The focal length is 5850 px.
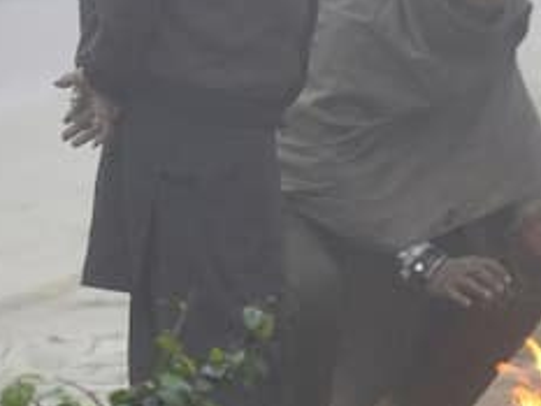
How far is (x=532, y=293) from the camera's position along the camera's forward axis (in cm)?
1229

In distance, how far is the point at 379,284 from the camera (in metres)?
12.2

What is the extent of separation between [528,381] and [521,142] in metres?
2.25

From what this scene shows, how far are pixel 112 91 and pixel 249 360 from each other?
275 centimetres

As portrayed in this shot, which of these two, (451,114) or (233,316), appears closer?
(233,316)

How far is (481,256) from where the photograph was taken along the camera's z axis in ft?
39.6

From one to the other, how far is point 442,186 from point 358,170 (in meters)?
0.18

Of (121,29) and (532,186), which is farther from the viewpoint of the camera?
(532,186)

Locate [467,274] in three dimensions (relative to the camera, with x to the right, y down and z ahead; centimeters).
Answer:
(39, 14, 1153)

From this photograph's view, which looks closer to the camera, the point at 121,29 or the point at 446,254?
the point at 121,29

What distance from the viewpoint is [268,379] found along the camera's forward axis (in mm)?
10462

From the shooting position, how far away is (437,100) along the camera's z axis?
39.4 ft

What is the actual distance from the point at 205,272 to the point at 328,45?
196cm

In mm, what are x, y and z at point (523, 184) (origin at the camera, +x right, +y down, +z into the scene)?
(529, -39, 12216)

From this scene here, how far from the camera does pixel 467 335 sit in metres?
12.2

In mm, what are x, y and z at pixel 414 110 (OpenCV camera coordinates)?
(296, -191, 12016)

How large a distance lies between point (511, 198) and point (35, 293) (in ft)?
22.4

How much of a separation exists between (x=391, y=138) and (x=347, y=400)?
24.1 inches

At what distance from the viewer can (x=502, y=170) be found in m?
12.2

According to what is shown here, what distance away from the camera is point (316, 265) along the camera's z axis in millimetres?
11673

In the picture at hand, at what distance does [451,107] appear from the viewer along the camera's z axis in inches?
477
